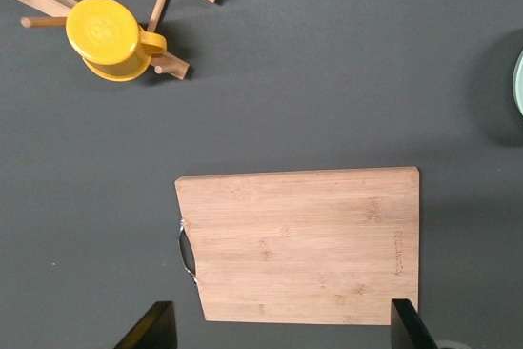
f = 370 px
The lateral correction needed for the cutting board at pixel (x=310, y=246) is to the right.
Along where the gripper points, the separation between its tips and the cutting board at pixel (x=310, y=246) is 35.0 centimeters.
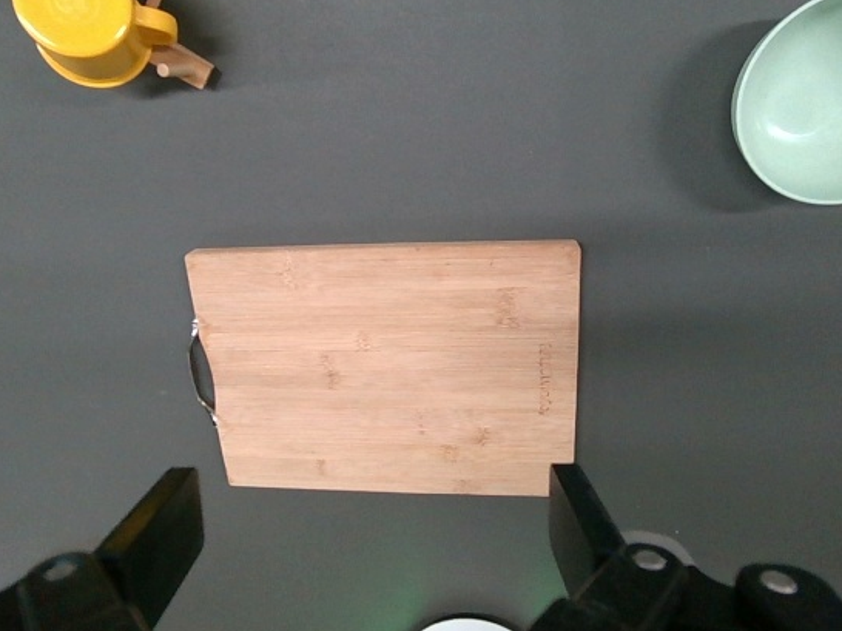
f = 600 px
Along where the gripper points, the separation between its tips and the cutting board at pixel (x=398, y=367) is 35.3 centimeters.
